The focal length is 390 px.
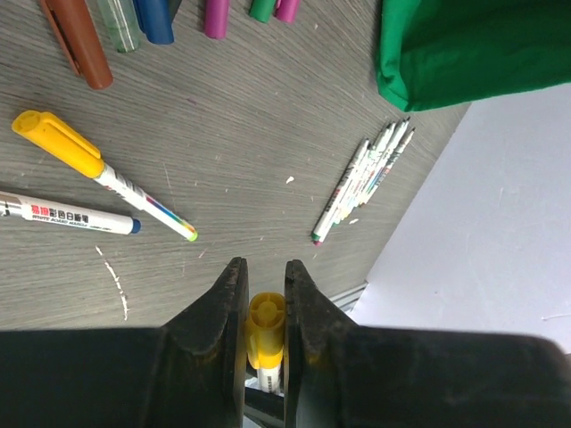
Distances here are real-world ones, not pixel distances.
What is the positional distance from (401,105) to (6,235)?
0.340 metres

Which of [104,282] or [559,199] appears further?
[559,199]

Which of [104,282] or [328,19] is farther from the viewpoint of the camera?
[328,19]

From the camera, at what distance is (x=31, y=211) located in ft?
0.537

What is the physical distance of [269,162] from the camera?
0.312 m

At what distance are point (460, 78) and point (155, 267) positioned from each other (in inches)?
11.60

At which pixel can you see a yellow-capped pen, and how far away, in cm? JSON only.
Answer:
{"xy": [100, 171], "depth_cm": 18.1}

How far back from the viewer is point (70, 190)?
0.185 metres

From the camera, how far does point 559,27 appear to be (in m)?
0.301

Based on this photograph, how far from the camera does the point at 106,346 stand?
33 mm

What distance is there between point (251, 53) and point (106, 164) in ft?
0.360

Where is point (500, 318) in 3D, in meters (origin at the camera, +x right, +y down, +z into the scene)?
(0.404, 0.198, 0.739)

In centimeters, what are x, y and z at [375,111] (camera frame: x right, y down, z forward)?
(9.6, -11.0, 42.0)

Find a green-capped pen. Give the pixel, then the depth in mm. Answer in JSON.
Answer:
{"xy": [6, 203], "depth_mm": 154}

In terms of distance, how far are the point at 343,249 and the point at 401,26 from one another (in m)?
0.339

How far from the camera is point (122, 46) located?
0.159 metres

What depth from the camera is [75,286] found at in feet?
0.717

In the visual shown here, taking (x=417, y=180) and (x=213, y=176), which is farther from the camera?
(x=417, y=180)

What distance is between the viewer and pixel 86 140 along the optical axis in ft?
0.554
